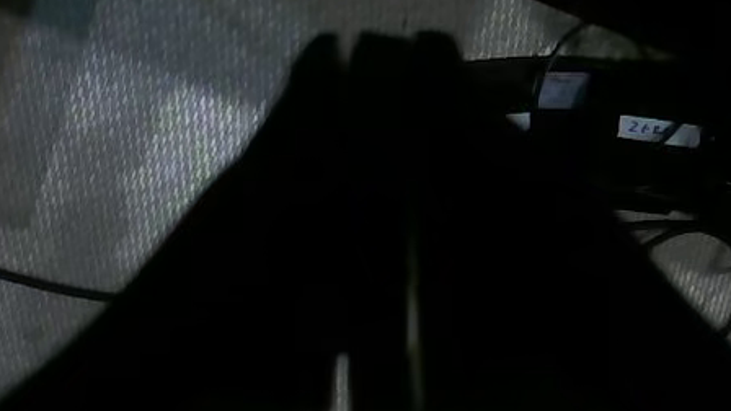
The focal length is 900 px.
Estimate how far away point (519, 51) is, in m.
0.62
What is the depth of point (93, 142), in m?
0.58
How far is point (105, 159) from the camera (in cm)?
59.0
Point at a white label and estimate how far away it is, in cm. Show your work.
Position in the image: (637, 128)
Edges: (619, 125), (700, 138)
Span in the image = sqrt((700 - 619)^2 + (138 - 125)^2) = 82 px
Actual span: about 6.3 cm
Distance from the camera = focal length * actual span / span in the image = 900 * 6.3 / 82 = 69.1 cm
